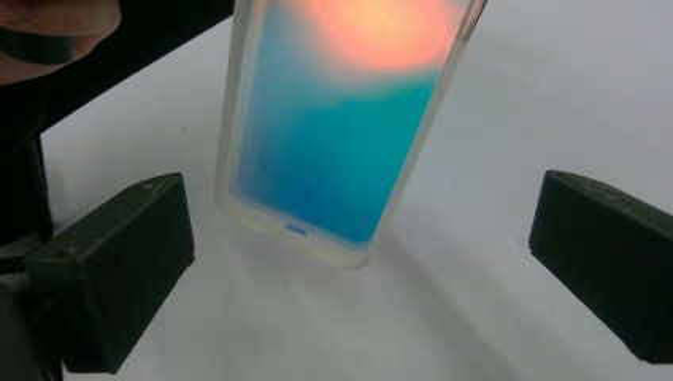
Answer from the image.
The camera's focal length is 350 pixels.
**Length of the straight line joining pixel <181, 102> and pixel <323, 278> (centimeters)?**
24.8 cm

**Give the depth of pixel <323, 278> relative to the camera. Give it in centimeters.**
19.0 cm

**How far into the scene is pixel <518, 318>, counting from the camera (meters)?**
0.152 m

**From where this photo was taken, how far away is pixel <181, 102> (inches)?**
13.3 in

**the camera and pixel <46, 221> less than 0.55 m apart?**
yes

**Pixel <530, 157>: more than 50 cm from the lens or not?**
no

